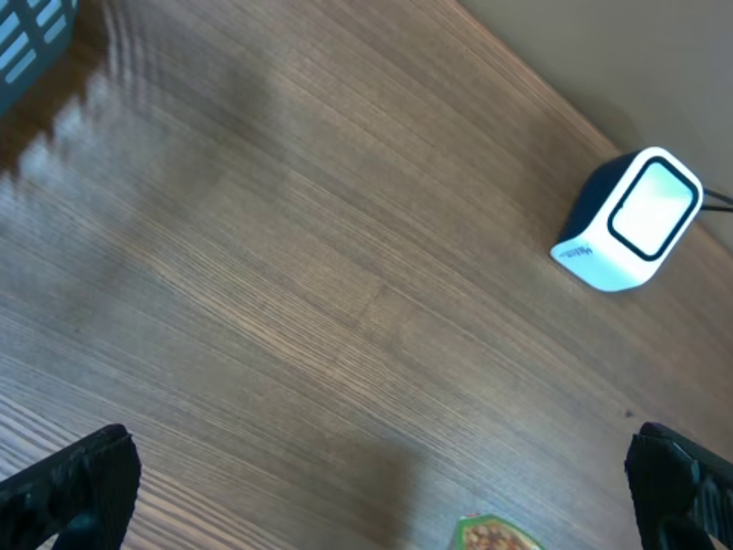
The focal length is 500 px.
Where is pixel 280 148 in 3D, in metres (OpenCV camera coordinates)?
(-0.073, -0.108, 0.426)

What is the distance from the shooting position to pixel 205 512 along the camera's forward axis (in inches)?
15.15

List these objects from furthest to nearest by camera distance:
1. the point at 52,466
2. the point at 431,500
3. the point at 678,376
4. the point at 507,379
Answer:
1. the point at 678,376
2. the point at 507,379
3. the point at 431,500
4. the point at 52,466

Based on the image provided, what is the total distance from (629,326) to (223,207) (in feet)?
1.426

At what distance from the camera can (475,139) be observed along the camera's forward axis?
0.487 m

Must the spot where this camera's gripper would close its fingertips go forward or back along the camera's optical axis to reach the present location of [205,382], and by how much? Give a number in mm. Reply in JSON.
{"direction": "forward", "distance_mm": 298}

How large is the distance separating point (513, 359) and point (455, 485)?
12.9 centimetres

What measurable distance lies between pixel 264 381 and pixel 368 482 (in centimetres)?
12.6

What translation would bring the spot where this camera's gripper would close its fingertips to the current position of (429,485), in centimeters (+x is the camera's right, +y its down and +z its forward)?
(5.5, 15.5, 34.7)

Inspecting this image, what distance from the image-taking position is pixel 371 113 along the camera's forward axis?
0.455 meters

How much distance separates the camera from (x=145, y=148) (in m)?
0.394

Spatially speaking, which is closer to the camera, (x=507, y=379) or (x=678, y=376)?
(x=507, y=379)

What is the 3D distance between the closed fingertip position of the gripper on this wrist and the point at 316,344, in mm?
331

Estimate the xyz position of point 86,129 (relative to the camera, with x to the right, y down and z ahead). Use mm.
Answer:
(-212, -111, 382)

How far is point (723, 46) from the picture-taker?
38.8 cm

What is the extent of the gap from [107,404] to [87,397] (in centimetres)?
1.4

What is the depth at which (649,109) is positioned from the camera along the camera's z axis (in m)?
0.482

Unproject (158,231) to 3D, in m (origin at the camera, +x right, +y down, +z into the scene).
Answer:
(-0.162, -0.034, 0.392)

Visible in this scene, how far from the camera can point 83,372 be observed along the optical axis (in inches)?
14.49

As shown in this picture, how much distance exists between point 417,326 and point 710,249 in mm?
394

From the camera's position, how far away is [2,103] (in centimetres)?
34.3

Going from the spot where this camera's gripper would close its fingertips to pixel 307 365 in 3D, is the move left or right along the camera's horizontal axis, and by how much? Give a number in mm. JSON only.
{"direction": "left", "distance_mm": 52}

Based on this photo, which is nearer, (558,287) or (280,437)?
(280,437)

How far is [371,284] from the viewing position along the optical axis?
441 mm

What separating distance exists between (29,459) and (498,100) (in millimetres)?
503

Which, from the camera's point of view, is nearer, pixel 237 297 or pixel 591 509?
pixel 237 297

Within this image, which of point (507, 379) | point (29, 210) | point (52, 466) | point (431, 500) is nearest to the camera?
point (52, 466)
